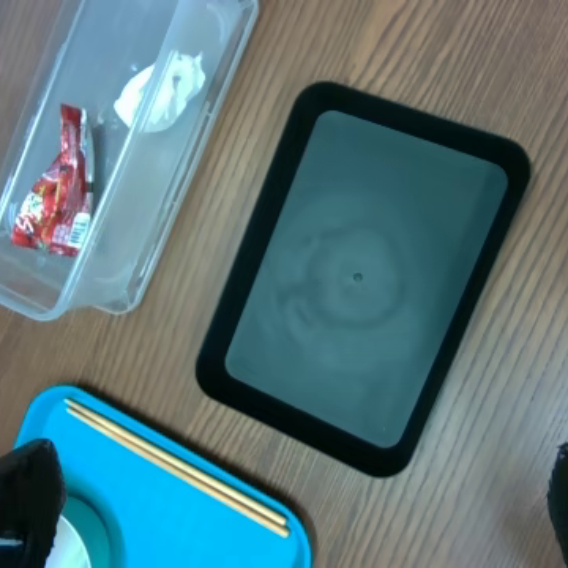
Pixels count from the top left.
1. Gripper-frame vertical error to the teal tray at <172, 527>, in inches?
down by 13 in
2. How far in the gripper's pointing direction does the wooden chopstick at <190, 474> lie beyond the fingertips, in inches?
11 in
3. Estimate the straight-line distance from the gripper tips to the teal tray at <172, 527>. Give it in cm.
44 cm
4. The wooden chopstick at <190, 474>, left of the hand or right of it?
left
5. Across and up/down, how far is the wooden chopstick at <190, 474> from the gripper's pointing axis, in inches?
left by 4 in and down by 11 in
